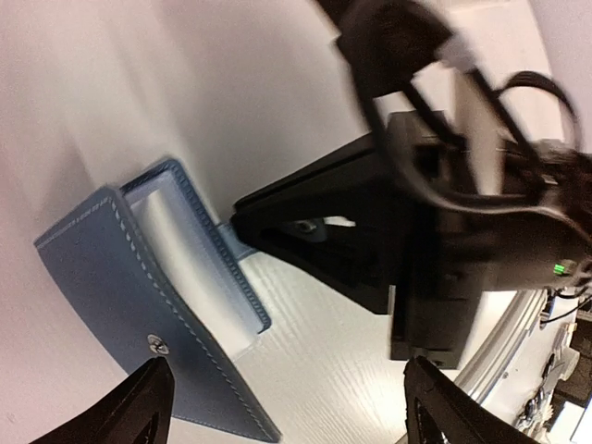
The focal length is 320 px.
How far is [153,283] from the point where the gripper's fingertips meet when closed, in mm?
52

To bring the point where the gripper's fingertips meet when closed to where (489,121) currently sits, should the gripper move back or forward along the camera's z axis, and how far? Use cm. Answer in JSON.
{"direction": "back", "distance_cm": 1.7}

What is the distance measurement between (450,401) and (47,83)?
194 millimetres

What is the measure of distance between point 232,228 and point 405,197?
0.09m

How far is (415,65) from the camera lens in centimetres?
7.1

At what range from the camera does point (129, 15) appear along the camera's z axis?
12.3cm

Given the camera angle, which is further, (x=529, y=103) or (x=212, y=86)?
(x=529, y=103)

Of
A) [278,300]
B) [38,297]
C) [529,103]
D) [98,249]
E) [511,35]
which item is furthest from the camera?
[529,103]

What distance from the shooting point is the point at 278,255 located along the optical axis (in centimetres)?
14.4

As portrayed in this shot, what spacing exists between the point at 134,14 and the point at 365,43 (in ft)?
0.41

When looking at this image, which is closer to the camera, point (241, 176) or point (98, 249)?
point (98, 249)

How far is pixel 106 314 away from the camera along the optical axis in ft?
0.35

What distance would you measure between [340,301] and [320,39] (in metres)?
0.17

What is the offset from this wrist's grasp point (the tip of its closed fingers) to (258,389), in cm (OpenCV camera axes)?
(-1.8, 5.5, 8.3)

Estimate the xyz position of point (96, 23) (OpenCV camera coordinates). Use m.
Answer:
(-0.094, -0.095, 0.116)

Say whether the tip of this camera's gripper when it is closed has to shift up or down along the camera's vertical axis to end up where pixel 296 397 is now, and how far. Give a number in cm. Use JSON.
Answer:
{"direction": "down", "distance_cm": 6.9}

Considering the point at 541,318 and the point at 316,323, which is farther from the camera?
the point at 541,318

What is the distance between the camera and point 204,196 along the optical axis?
152mm

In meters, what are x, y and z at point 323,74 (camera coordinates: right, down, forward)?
(0.022, -0.085, 0.177)

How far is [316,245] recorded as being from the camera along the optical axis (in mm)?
138

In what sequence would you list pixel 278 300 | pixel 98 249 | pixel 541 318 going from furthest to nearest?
1. pixel 541 318
2. pixel 278 300
3. pixel 98 249

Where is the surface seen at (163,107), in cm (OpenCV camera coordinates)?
(-5.9, -5.2, 13.8)

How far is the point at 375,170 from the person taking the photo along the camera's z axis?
0.336 feet

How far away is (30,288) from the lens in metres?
0.11

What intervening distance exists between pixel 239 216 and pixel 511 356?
0.45 m

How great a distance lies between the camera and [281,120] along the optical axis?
0.17 meters

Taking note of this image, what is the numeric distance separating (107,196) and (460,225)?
0.10m
